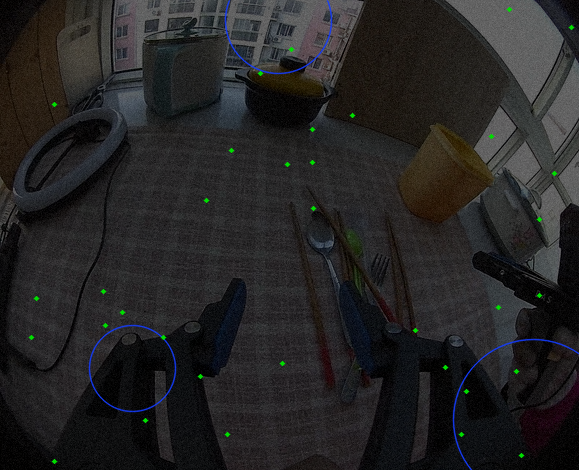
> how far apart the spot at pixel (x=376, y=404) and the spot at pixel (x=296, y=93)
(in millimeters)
452 mm
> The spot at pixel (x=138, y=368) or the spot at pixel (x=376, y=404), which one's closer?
The spot at pixel (x=138, y=368)
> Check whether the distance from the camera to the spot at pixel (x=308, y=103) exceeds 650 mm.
No
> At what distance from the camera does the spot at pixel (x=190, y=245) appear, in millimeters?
219 mm
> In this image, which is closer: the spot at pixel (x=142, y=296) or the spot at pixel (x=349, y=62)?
The spot at pixel (x=142, y=296)
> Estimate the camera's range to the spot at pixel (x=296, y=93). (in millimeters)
326 mm
